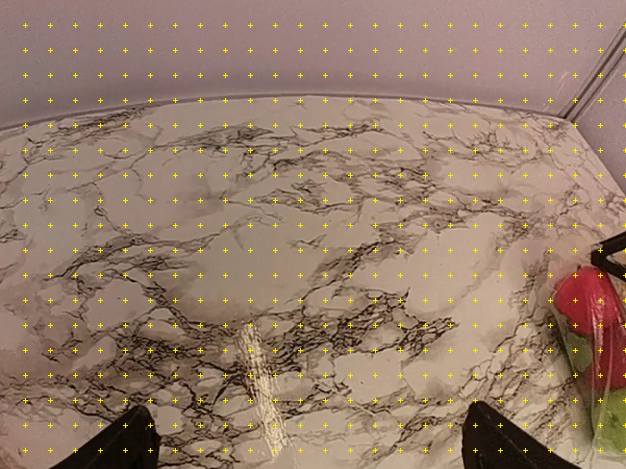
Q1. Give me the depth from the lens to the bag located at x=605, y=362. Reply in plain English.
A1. It's 258 mm away.

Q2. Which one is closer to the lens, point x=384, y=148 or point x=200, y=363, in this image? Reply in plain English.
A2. Going with point x=200, y=363.

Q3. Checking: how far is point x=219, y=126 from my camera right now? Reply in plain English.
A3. It's 387 mm away.

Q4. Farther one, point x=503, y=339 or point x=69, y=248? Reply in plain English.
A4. That's point x=503, y=339.

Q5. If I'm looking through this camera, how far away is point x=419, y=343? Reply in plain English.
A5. That's 295 mm.

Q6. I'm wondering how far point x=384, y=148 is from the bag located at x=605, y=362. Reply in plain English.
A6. About 337 mm, straight-line.

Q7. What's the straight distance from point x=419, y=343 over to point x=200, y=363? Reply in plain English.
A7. About 178 mm.

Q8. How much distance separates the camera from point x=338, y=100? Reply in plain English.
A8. Depth: 461 mm.

